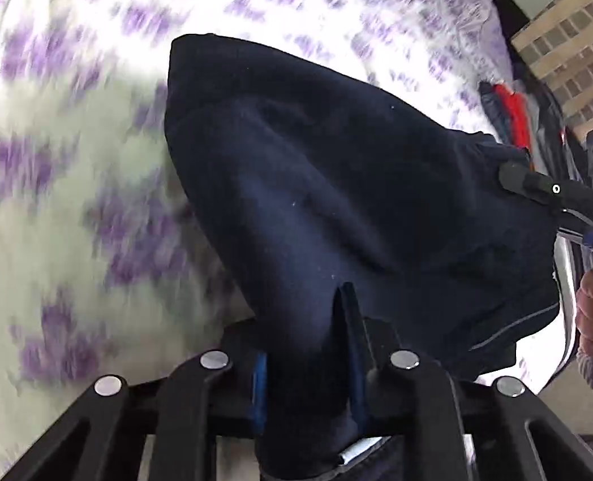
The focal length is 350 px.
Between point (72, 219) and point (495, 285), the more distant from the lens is point (495, 285).
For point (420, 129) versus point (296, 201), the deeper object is point (420, 129).
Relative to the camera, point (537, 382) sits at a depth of 0.281 m.
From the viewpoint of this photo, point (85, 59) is 0.156 m away.
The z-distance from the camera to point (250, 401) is 0.073 m.
